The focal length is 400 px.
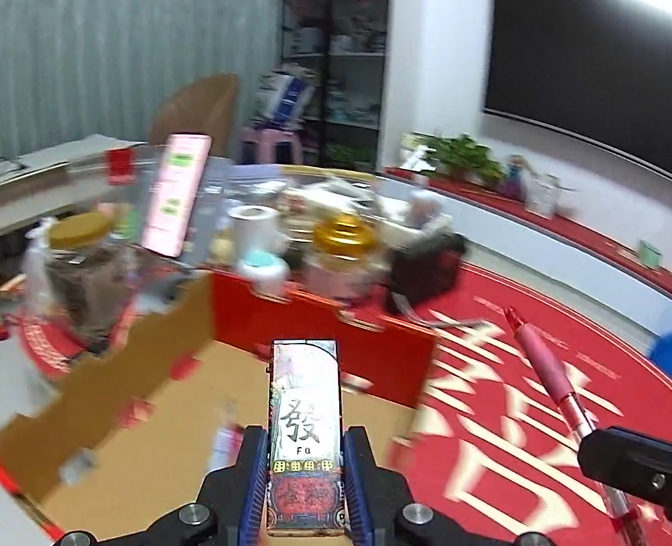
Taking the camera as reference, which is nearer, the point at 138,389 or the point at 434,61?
the point at 138,389

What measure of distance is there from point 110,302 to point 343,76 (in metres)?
2.185

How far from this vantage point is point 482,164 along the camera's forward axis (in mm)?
1962

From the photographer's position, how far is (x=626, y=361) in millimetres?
486

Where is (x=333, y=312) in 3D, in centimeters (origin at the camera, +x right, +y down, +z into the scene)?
(-0.2, 3.6, 36.1)

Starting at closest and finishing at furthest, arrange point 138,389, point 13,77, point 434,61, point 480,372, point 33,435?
1. point 33,435
2. point 138,389
3. point 480,372
4. point 13,77
5. point 434,61

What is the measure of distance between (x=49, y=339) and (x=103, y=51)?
1.923 meters

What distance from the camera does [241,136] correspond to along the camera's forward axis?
2460 millimetres

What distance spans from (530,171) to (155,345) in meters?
1.928

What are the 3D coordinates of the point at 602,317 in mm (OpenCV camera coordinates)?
(1194, 140, 1469)

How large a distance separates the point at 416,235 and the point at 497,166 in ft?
5.493

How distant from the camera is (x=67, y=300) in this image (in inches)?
19.21

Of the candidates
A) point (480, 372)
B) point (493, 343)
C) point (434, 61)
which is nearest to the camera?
point (480, 372)

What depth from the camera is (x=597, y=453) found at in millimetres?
109

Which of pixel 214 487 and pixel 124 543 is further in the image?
pixel 214 487

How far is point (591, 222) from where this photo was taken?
1.697 metres

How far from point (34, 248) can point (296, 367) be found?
649mm

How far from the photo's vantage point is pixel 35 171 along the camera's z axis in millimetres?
969

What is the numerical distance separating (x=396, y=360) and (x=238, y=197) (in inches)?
15.13

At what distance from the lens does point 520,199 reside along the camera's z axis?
1880mm

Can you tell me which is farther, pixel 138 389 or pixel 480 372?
pixel 480 372

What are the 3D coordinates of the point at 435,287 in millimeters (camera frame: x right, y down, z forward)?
(144, 18, 562)

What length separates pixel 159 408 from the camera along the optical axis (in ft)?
1.085
